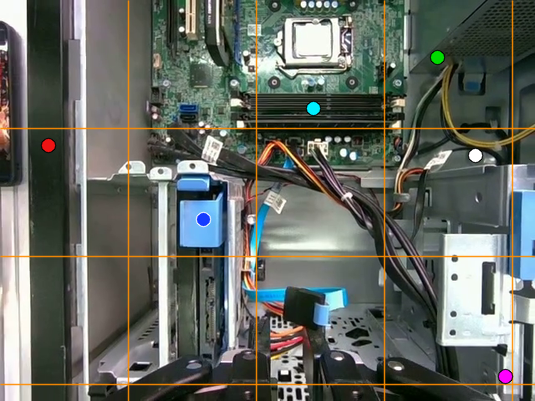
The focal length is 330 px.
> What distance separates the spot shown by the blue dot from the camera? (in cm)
18.4
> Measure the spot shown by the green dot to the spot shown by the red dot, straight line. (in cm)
30.6
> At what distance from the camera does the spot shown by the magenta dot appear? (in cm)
17.9
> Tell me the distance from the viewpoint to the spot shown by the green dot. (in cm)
29.0
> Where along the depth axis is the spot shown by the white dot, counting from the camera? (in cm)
32.0
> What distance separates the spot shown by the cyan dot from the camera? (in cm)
31.2
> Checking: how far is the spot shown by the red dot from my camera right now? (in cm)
16.8
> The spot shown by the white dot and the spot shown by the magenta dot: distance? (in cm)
21.3
